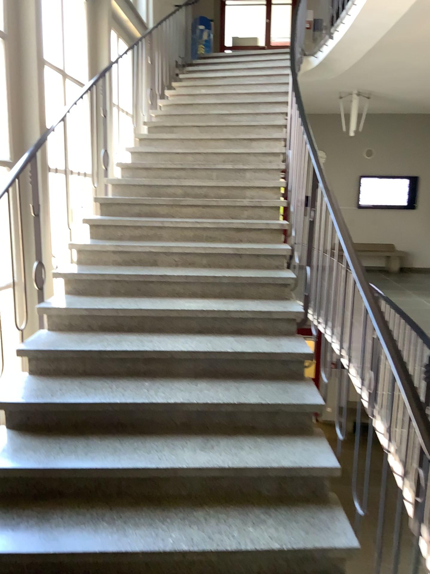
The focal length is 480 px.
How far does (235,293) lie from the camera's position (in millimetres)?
3158

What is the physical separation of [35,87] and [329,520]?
3.26 m

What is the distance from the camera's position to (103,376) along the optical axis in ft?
8.37

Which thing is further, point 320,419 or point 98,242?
point 98,242

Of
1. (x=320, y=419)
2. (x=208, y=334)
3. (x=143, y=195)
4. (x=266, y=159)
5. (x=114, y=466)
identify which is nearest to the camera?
(x=114, y=466)

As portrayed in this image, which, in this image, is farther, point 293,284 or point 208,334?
point 293,284

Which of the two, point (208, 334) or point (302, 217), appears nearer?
point (208, 334)

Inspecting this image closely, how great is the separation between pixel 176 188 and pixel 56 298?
66.8 inches

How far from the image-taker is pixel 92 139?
3.86m

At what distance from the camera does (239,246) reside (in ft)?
11.7

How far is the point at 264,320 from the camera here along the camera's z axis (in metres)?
2.94

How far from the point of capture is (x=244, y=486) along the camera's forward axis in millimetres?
2094

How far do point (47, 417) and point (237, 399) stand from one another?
3.07ft

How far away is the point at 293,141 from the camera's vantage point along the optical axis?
371 cm

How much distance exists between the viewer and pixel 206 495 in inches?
82.6

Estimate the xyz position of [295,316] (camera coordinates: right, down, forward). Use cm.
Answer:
(51, 22, 299)

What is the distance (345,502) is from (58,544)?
1.15m

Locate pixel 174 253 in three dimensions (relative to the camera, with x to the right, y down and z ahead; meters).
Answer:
(-0.29, -0.20, 3.52)

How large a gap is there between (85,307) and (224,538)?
5.45ft

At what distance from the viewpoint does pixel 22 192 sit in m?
3.42

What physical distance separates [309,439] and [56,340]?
146 centimetres

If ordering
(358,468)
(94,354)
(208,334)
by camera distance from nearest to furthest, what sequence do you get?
(358,468) < (94,354) < (208,334)

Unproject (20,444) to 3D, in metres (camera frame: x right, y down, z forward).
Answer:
(-0.90, 0.76, 2.22)
